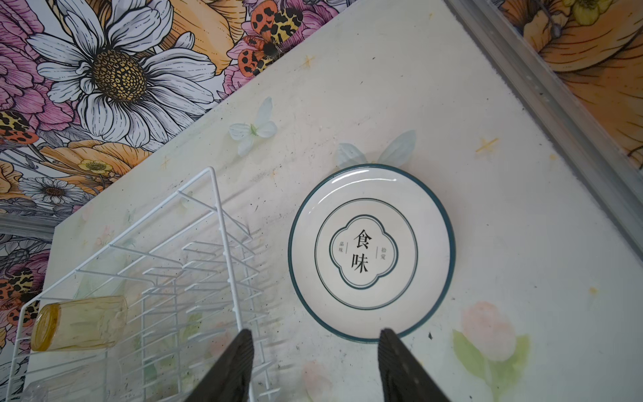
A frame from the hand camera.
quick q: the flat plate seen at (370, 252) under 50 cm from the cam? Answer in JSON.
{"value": true}

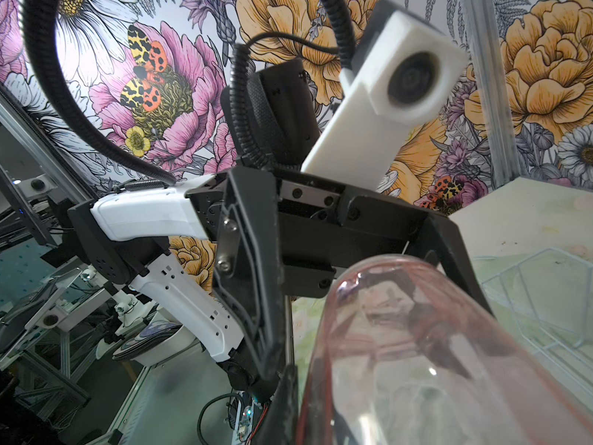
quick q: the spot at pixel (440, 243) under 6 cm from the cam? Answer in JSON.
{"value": false}

